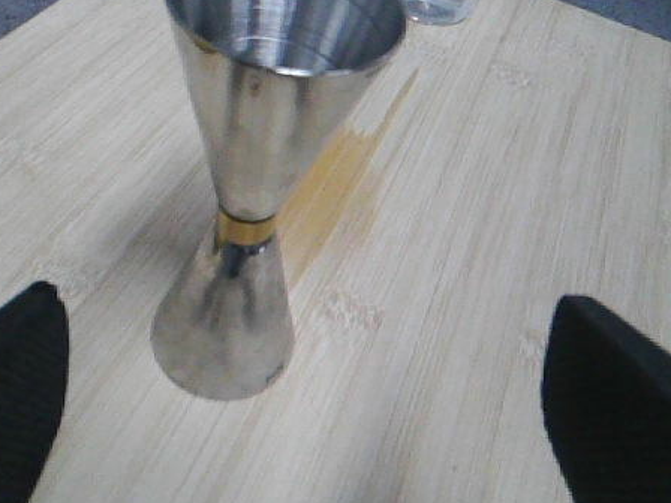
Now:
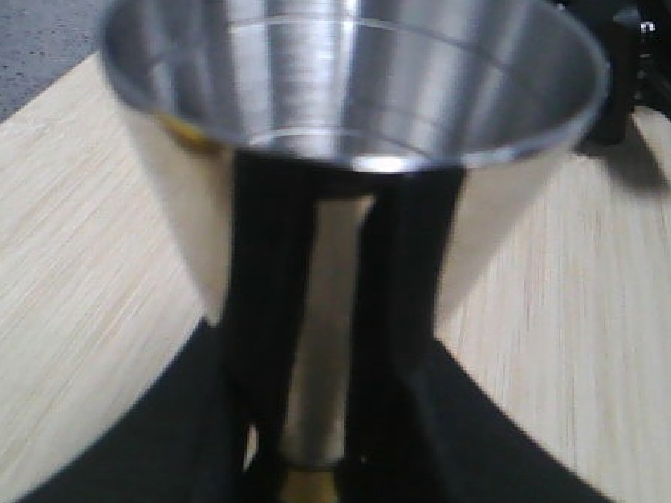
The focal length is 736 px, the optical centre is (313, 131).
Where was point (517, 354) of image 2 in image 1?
[424, 212]
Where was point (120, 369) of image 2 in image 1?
[148, 176]
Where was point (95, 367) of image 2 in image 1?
[131, 172]
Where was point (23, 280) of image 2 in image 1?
[86, 108]
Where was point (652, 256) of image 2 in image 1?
[550, 164]
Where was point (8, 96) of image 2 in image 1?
out of view
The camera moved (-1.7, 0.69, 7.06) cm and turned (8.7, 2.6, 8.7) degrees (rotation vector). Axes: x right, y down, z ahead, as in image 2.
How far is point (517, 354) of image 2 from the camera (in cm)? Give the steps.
Match in image 1: (424, 212)
Lens distortion: small
With the camera's turn undone = (424, 212) rotated by (-8.7, -2.6, -8.7) degrees = (412, 311)
Parallax in x = 412 − 517 = -105 px
Pixels from centre = 412 − 313 = 99 px
Depth = (focal length × move right − pixels from centre × move ahead) ÷ parallax = (736 × (-1.7) − 99 × 7.06) ÷ (-105) = (-1251.2 − 698.94) ÷ (-105) = -1950.14 ÷ (-105) = 18.6 cm
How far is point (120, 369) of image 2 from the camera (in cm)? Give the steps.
Match in image 1: (148, 176)
Lens distortion: small
With the camera's turn undone = (148, 176) rotated by (-8.7, -2.6, -8.7) degrees = (126, 319)
Parallax in y = 319 − 369 = -50 px
Pixels from centre = 319 − 131 = 188 px
Depth = (focal length × move down − pixels from centre × move ahead) ÷ parallax = (736 × 0.69 − 188 × 7.06) ÷ (-50) = (507.84 − 1327.28) ÷ (-50) = -819.44 ÷ (-50) = 16.4 cm
